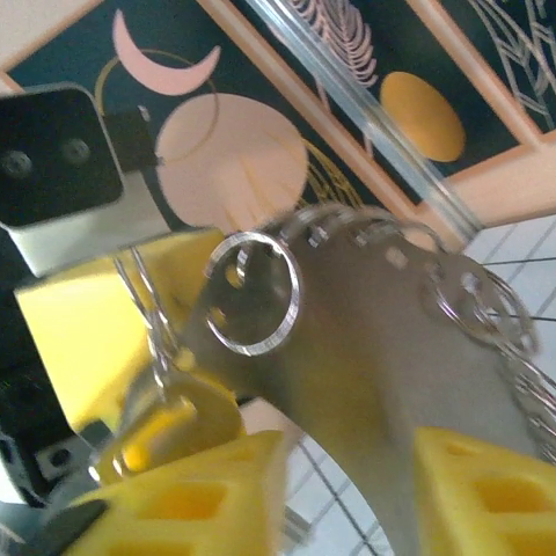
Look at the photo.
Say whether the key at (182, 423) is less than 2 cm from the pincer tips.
No.
